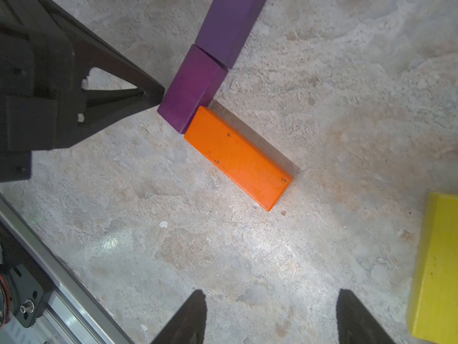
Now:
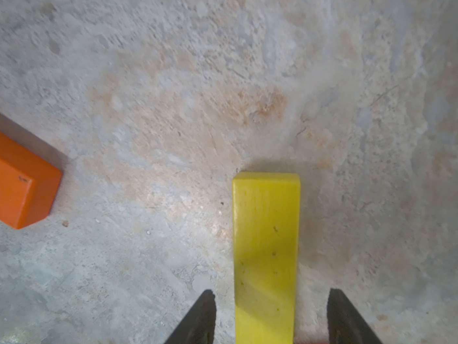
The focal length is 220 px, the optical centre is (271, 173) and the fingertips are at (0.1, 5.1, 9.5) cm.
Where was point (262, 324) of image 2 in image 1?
[442, 309]
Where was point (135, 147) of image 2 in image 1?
[350, 166]
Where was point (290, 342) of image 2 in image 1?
out of view
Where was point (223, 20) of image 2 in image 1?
[436, 91]
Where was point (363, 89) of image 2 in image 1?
out of view
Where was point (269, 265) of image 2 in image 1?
out of view
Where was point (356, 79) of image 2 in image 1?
out of view
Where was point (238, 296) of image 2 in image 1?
[425, 283]
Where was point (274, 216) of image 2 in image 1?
out of view
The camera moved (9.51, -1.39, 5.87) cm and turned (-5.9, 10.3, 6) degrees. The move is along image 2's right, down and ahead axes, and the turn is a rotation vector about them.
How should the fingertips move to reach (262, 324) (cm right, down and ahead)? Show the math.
Match in image 1: (442, 309)
Lens distortion: small
Without the rotation = (442, 309) rotated by (5.9, -10.3, -6) degrees = (389, 253)
Disparity in x = 389 - 262 = 127 px
Pixels from centre = 389 - 271 = 118 px
Depth = (focal length · move right - pixels from centre · move ahead) / disparity = (220 · 9.51 - 118 · 5.87) / 127 = (2092.2 - 692.66) / 127 = 1399.54 / 127 = 11.0 cm
Right of the camera ≈ -0.4 cm
Down from the camera ≈ 7.1 cm
Offset = (right, down, depth) - fingertips = (-0.4, 7.1, 11.0) - (0.1, 5.1, 9.5) = (-0.5, 2.0, 1.5) cm
Between the fingers? no
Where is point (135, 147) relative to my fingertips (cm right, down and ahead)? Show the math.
Match in image 1: (350, 166)
Lens distortion: small
Without the rotation = (350, 166) rotated by (5.9, -10.3, -6) degrees = (306, 138)
Disparity in x = 306 - 135 = 171 px
Pixels from centre = 306 - 271 = 35 px
Depth = (focal length · move right - pixels from centre · move ahead) / disparity = (220 · 9.51 - 35 · 5.87) / 171 = (2092.2 - 205.45) / 171 = 1886.75 / 171 = 11.0 cm
Right of the camera = (x - centre x) · depth / focal length = (135 - 271) · 11.0 / 220 = -6.8 cm
Down from the camera = (y - centre y) · depth / focal length = (147 - 173) · 11.0 / 220 = -1.3 cm
Offset = (right, down, depth) - fingertips = (-6.8, -1.3, 11.0) - (0.1, 5.1, 9.5) = (-6.9, -6.4, 1.5) cm
Between the fingers? no
